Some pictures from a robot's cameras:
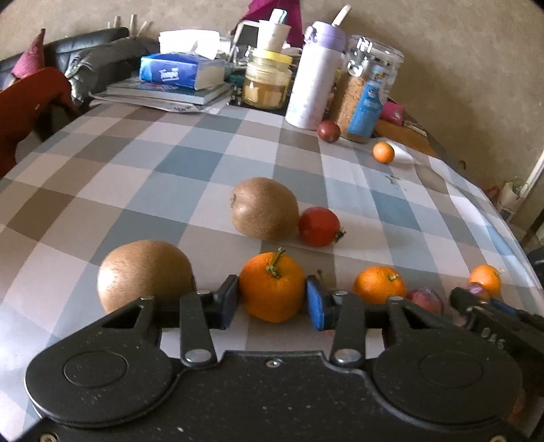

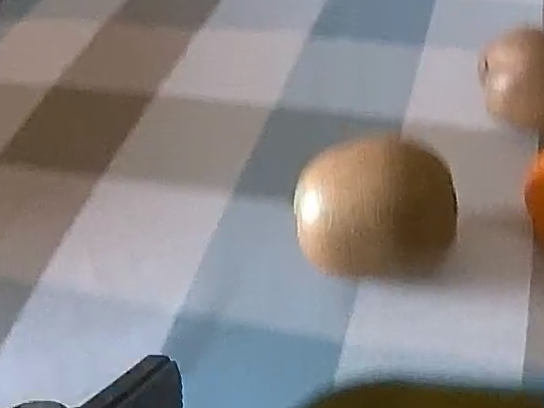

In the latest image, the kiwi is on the right.
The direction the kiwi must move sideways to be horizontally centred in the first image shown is right.
